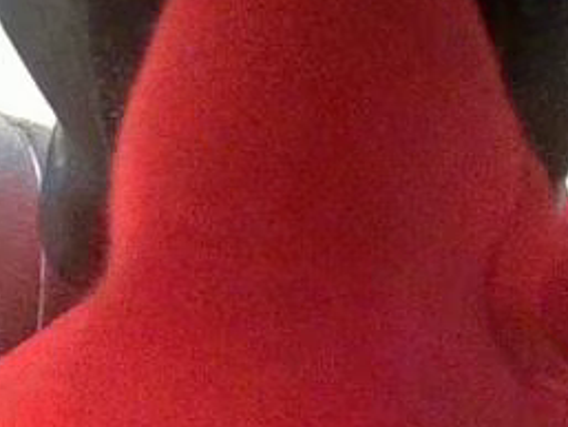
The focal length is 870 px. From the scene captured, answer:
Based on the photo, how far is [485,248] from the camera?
6.0 cm

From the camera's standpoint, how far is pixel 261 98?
55 mm

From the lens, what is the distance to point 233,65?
0.181 ft

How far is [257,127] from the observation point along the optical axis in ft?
0.18
